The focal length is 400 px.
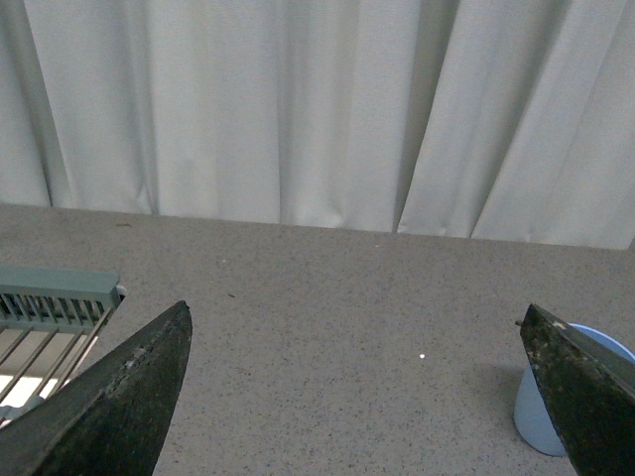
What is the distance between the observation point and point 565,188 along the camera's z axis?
61.3 centimetres

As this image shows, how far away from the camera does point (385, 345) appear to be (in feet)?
1.505

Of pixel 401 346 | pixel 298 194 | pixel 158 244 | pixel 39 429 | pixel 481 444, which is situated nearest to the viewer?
pixel 39 429

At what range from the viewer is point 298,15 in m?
0.508

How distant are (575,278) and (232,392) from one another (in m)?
0.523

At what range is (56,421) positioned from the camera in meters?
0.062

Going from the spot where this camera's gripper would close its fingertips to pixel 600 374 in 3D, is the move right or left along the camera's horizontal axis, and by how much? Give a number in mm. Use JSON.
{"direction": "right", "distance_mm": 45}

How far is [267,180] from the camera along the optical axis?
0.622 meters

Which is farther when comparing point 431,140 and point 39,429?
point 431,140

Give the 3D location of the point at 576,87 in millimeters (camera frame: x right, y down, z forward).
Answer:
(344, -207, 518)

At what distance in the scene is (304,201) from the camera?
65.2 centimetres

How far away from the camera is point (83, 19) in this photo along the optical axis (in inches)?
20.18

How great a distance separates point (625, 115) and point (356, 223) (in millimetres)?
409

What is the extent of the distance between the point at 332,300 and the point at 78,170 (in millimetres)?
450

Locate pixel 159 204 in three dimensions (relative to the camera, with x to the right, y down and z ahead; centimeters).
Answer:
(-26.4, -6.6, 66.1)

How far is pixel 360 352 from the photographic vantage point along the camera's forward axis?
1.470 feet

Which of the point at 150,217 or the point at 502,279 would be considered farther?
the point at 150,217

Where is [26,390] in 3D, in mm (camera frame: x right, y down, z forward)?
(-302, 152, 407)

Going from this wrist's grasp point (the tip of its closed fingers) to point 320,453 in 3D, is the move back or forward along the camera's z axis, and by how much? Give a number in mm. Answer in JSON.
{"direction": "forward", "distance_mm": 247}

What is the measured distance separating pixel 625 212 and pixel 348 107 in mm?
475

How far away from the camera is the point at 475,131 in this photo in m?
0.573

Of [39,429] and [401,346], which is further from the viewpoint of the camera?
[401,346]

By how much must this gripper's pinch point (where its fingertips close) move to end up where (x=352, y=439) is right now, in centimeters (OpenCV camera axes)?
(2.4, 15.9, 26.1)

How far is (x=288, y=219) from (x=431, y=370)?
13.59 inches

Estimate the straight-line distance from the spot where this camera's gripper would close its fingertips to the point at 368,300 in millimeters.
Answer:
426

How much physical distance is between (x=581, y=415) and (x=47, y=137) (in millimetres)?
744

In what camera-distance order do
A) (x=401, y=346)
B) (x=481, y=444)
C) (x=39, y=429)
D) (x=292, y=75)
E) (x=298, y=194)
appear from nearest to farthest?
(x=39, y=429) < (x=481, y=444) < (x=401, y=346) < (x=292, y=75) < (x=298, y=194)
